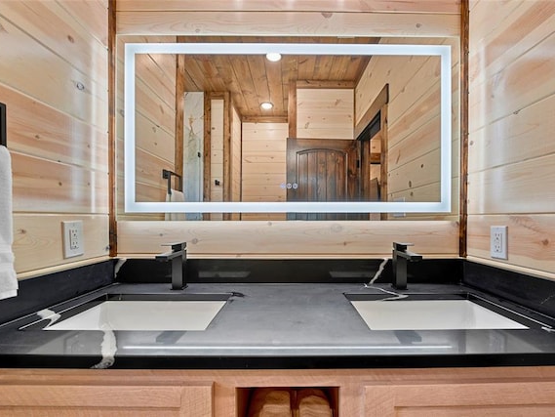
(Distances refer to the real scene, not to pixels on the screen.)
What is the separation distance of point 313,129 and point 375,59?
402 millimetres

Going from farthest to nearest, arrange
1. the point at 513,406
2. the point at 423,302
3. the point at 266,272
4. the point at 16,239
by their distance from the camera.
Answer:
the point at 266,272
the point at 423,302
the point at 16,239
the point at 513,406

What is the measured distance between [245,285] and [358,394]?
0.65 meters

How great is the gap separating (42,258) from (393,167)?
4.34 ft

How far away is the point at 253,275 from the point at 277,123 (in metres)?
0.66

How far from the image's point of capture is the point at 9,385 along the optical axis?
0.65 meters

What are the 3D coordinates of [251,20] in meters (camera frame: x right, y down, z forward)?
(-0.11, -0.79, 1.27)

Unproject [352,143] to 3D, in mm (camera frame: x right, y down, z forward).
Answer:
(333, -288, 1299)

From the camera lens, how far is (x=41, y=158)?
922 millimetres

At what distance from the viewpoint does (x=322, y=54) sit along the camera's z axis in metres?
1.29

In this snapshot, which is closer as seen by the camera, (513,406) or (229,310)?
(513,406)

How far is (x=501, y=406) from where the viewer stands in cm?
62

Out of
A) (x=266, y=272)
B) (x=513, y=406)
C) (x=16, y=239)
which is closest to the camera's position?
(x=513, y=406)

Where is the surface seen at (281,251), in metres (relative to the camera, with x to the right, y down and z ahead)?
(0.02, 0.18, 1.26)

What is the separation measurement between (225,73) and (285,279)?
3.04 feet

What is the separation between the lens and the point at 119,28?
1284 mm

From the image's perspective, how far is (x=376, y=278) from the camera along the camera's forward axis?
1.21 meters

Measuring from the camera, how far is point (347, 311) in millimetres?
874

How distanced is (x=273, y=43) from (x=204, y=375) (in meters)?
1.25

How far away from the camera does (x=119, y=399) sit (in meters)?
0.65

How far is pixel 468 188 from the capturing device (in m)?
1.19

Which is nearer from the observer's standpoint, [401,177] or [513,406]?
[513,406]

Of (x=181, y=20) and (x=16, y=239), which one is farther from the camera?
(x=181, y=20)
